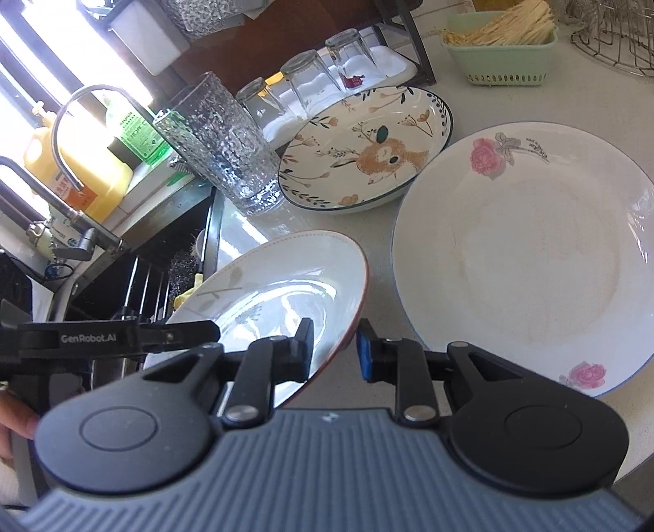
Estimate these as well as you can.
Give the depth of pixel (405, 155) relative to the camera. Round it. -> 11 inches
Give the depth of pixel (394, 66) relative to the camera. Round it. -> 13 inches
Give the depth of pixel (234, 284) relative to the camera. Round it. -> 8 inches
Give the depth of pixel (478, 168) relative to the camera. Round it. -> 8 inches
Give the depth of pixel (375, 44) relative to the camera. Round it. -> 16 inches
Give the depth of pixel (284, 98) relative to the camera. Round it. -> 15 inches
